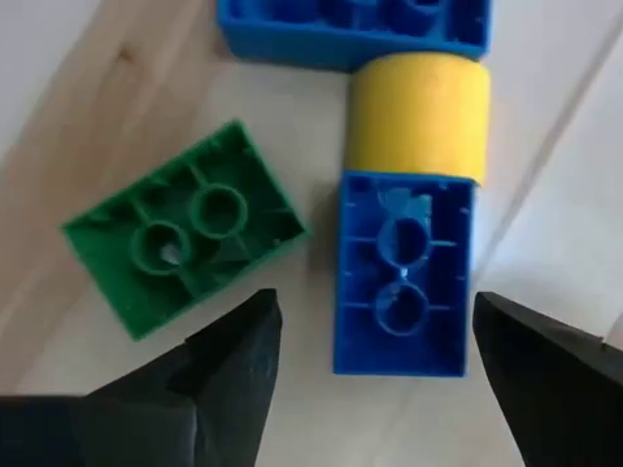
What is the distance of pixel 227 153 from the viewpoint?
10.4 cm

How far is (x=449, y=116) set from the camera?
99 millimetres

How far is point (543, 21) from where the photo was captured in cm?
12.0

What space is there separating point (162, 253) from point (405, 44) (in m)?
0.08

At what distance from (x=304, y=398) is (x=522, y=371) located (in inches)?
2.46

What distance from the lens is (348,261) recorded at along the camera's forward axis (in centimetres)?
9.9

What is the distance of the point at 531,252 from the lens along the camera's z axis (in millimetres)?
120

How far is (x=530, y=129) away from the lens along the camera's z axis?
12.0 cm

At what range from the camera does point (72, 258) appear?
121 mm

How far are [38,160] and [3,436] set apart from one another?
0.10 metres

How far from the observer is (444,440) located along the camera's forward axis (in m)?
0.12

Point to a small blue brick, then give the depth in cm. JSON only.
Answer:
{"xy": [403, 292], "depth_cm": 9.9}

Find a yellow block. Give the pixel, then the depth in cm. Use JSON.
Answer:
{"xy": [419, 118], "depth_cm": 9.9}

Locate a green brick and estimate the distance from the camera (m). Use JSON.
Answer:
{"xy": [186, 226], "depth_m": 0.106}

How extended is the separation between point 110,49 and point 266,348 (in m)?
0.09

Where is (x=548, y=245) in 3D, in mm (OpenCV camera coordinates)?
(70, 4, 120)

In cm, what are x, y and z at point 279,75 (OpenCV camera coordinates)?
(-0.9, -4.5, 12.1)
